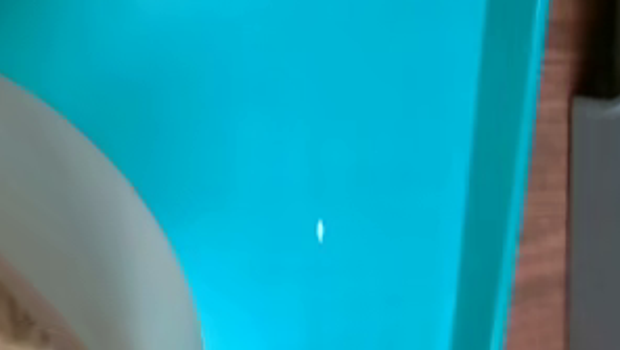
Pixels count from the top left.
Q1. I'd like to know how much farther the spot at (507, 158) is than the spot at (162, 105) from where the camera is.
A: 5 cm
B: 2 cm
C: 10 cm
A1. A

Q2. If you stretched a string from the spot at (507, 158) straight to the spot at (618, 336), how long would it be?
A: 17 cm
B: 31 cm
C: 10 cm
A2. C

Q3. In this picture, how far from the camera is the spot at (618, 336)?
A: 31 cm
B: 7 cm
C: 15 cm
D: 3 cm
A3. A

Q4. how far apart the spot at (373, 164) and the spot at (591, 216)
A: 17 cm
B: 3 cm
C: 10 cm
D: 6 cm
A4. C

Q5. So how far is the spot at (522, 66) from the spot at (373, 319)?
A: 12 cm
B: 6 cm
C: 4 cm
D: 21 cm
A5. A

Q6. How far away does the spot at (373, 164) sit from the point where this was shot?
A: 27 cm
B: 12 cm
A6. A

Q7. I'd like the distance from the camera to the spot at (373, 319).
A: 9 cm
B: 20 cm
C: 29 cm
D: 14 cm
A7. C

